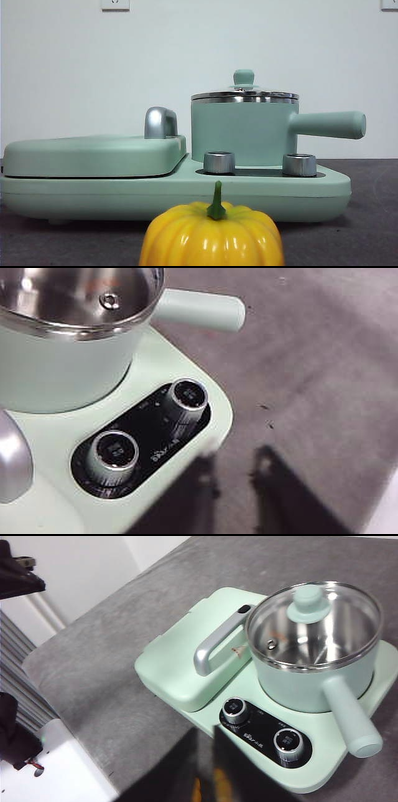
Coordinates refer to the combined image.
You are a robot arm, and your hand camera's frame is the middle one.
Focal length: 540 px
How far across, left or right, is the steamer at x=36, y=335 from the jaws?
0.125 m to the left.
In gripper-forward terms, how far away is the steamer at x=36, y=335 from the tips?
About 0.211 m.
